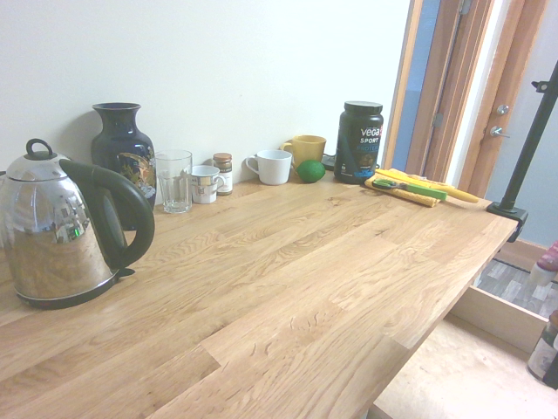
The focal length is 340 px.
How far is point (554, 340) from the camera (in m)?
0.39
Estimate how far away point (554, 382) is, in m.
0.47
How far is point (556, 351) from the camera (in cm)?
39.1
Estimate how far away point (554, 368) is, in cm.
45.8
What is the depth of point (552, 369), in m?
0.46
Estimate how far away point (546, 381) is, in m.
0.47
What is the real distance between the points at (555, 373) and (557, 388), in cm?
2.5
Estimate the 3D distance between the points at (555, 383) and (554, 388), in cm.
0.9
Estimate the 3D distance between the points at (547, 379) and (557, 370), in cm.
2.5
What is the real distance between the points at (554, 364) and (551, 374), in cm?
2.1
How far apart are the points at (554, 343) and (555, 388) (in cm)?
13.4
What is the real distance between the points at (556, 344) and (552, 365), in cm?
10.1
